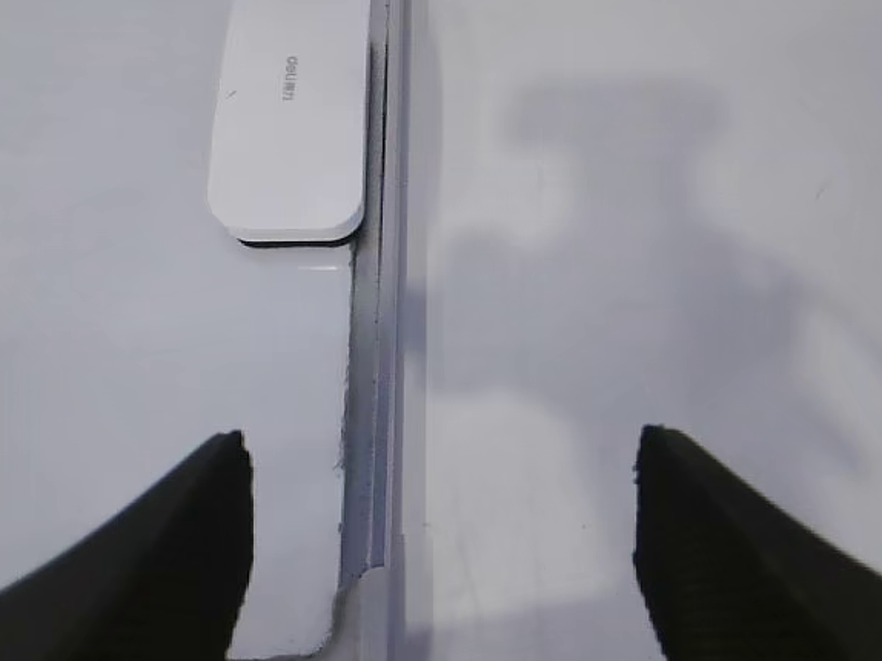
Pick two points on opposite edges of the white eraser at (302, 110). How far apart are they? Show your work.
Physical size ~ 6.2 cm
Opposite edges: (216, 108), (367, 113)
Size in pixels = sqrt((367 - 216)**2 + (113 - 108)**2) = 151 px
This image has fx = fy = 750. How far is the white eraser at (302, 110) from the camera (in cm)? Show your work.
Depth = focal length * physical size / size in pixels = 750 * 6.2 / 151 = 30.8 cm
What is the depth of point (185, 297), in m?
0.307
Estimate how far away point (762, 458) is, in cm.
28.7
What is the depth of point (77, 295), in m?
0.307
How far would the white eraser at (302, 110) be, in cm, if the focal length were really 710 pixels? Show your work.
Depth = focal length * physical size / size in pixels = 710 * 6.2 / 151 = 29.2 cm
